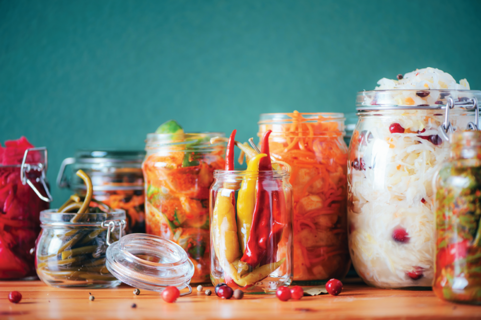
How far does the camera sit from the glass jar lid at pixel (x=149, y=262)? Answer in a sentence.
The depth of the glass jar lid at pixel (x=149, y=262) is 0.521 m.
How far away does the red chili pepper at pixel (x=265, y=216) sit from the point where this was shot? Answer in a sentence.
Seen from the camera, the red chili pepper at pixel (x=265, y=216) lies at a depth of 0.510 m.
Distance from camera to point (x=262, y=105) minus distance to the shredded white cabbage at pixel (x=398, y=185): what is it? Answer in a sentence.
With the shredded white cabbage at pixel (x=398, y=185) set to zero depth, point (x=262, y=105) sits at 0.169 m.
Tell me the distance from the viewpoint to the yellow chili pepper at pixel (x=247, y=201). Answer in a sentence.
From where the picture was taken, the yellow chili pepper at pixel (x=247, y=201) is about 0.509 m away.
